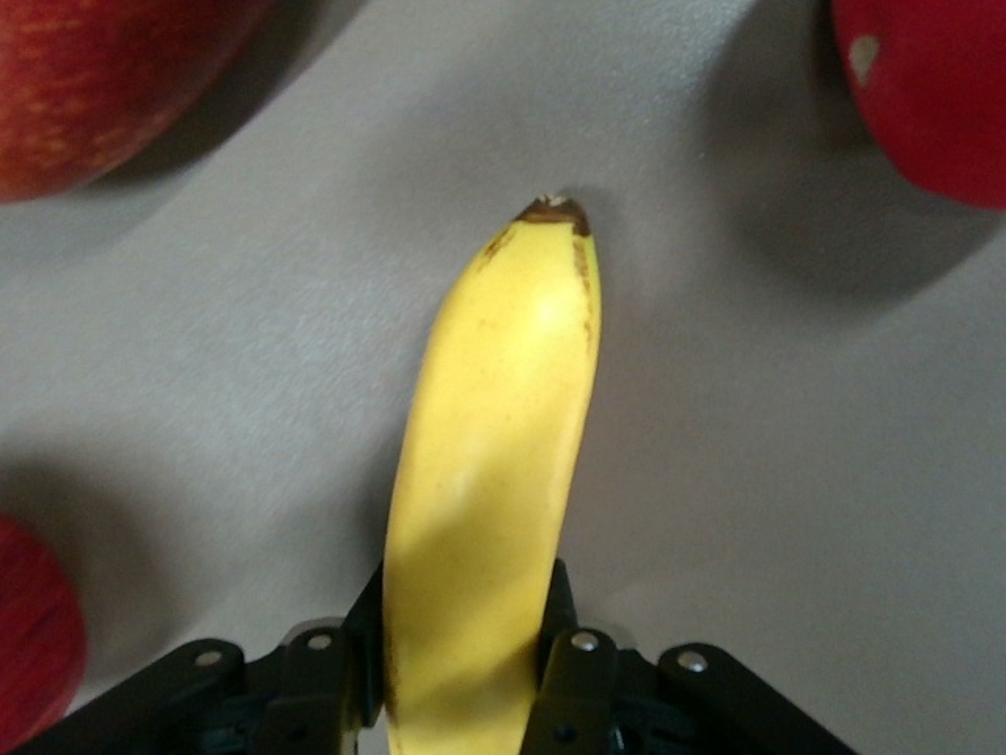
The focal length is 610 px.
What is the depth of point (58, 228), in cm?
14.4
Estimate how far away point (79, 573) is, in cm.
16.3
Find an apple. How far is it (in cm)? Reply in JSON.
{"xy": [99, 74], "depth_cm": 10.2}
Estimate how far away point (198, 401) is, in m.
0.153
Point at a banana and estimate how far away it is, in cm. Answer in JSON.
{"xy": [505, 386], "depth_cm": 11.5}
